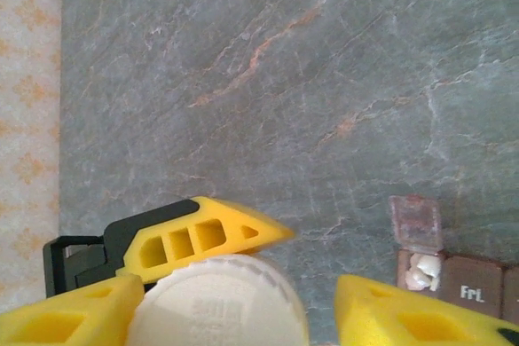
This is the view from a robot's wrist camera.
[request] distance camera the white pill at (419, 274)
In millimetres, please. A rough figure will do. Leave out the unit.
[reply] 220
[request] Left or right: which way must the jaws travel to line up with the white pill at (419, 274)?
[reply] right
